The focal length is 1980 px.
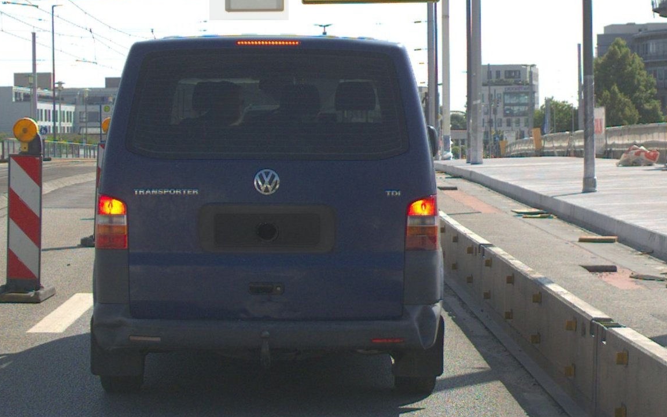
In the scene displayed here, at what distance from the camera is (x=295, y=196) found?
9.94 metres

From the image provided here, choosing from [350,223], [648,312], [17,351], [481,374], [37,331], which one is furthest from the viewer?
[648,312]

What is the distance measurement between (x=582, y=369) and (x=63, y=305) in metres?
6.46

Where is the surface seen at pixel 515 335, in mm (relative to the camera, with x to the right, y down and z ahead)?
(1284, 893, 14033)

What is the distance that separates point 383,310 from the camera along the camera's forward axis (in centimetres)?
997

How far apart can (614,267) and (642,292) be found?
9.23ft

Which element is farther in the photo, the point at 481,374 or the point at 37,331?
the point at 37,331

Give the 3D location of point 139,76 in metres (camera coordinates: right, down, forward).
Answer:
(-0.99, -0.67, 10.13)

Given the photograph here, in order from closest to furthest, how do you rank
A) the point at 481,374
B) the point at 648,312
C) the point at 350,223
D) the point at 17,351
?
the point at 350,223 → the point at 481,374 → the point at 17,351 → the point at 648,312

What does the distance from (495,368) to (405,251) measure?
8.36 feet

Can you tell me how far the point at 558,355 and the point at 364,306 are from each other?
2.23 metres

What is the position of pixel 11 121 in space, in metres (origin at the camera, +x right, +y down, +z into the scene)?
(-2.64, -0.71, 16.22)

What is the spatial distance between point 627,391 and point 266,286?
1.91 metres

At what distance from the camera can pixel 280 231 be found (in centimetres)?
1003

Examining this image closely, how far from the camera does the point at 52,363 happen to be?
12.4 meters

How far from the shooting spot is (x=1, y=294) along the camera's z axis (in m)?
16.9

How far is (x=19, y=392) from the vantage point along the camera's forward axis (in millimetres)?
11101

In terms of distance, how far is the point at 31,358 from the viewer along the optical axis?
1257 cm

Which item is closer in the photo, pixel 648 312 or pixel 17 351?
pixel 17 351

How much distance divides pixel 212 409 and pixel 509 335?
13.2 ft

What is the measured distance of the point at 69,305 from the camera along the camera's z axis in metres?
16.0

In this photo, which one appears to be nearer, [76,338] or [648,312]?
[76,338]

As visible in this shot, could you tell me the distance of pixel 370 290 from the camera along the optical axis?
998 cm
